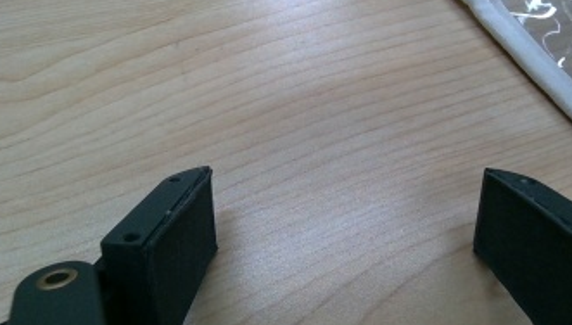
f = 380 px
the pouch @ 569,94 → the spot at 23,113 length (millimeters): 188
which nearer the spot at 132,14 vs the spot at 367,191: spot at 367,191
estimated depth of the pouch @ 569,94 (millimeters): 124
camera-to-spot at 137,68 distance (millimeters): 141
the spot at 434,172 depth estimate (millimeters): 114
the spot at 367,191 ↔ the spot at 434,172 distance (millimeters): 22
